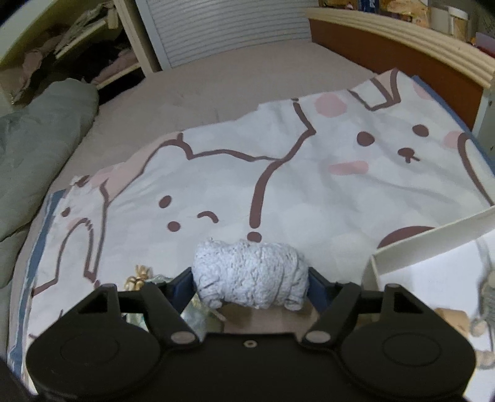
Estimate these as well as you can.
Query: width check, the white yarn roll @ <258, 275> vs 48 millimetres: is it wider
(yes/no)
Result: no
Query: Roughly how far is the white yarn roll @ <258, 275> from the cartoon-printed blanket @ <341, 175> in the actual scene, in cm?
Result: 17.1 centimetres
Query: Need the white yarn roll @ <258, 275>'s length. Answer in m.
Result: 0.063 metres
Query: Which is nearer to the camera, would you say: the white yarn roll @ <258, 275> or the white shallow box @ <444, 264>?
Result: the white yarn roll
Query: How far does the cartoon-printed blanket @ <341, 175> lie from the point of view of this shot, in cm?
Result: 23.7 centimetres
